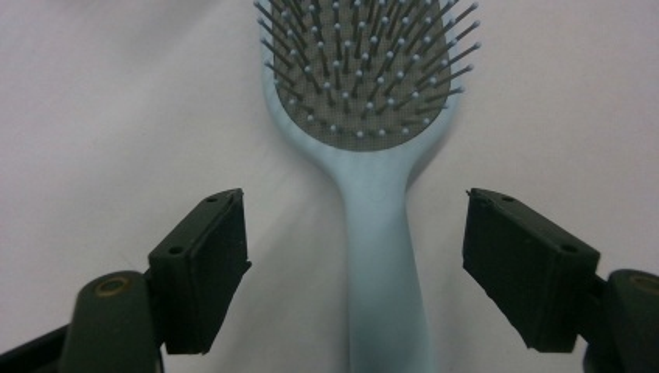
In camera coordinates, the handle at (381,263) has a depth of 10.8cm.
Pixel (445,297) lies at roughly 12.5cm from the camera.
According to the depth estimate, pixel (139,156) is 13.5cm from the camera.
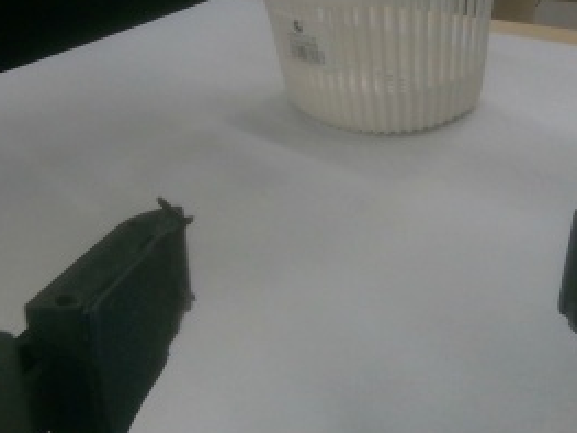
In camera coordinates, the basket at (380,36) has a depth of 26.0cm.
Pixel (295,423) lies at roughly 16.5cm from the camera.
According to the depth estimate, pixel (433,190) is 24.8cm from the camera.
